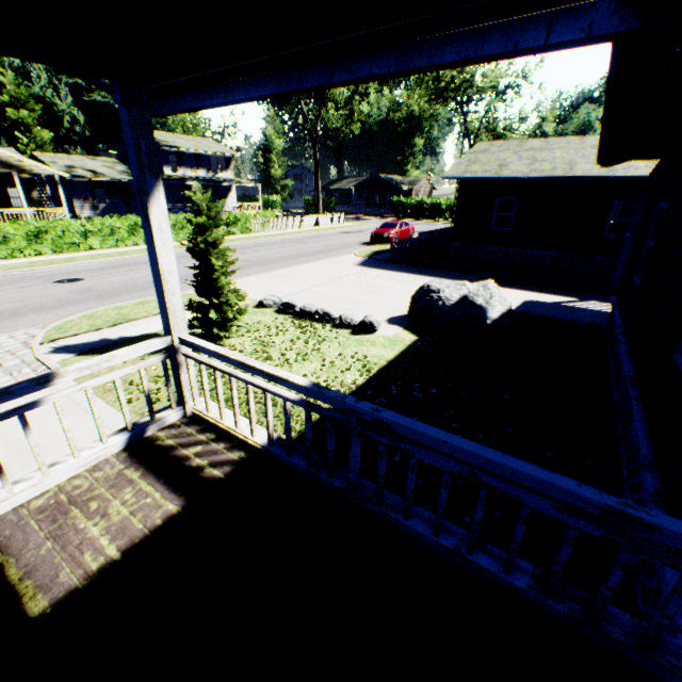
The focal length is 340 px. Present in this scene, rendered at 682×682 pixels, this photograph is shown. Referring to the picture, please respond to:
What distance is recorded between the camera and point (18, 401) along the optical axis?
6297mm

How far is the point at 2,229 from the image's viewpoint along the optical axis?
57.0ft

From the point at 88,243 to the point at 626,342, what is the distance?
84.6 ft

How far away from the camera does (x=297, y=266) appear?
1777 centimetres

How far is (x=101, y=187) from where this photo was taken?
35.2 meters

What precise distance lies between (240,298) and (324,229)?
28.5m

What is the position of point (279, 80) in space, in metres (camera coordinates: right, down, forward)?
(-0.49, -2.07, 2.71)

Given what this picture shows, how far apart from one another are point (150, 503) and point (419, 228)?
40.2 metres

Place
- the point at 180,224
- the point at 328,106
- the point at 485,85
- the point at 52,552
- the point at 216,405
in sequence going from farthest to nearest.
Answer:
the point at 485,85
the point at 328,106
the point at 180,224
the point at 216,405
the point at 52,552

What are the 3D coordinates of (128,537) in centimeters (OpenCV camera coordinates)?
(-175, 162, 280)

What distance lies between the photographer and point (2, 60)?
42.8m

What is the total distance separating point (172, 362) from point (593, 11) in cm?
450

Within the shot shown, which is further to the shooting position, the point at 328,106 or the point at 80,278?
the point at 328,106

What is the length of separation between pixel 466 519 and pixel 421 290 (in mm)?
7260

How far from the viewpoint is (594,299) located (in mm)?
13203

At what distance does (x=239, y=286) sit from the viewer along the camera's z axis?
45.9 ft

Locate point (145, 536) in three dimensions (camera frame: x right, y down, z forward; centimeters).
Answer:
(-161, 161, 281)

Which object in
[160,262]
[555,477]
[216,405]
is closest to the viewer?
[555,477]

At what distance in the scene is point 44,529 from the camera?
9.38 feet

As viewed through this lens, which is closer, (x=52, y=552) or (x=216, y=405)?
(x=52, y=552)

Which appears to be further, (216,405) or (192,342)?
(216,405)

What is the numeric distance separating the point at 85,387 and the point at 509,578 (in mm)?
3995

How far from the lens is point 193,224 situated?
772cm
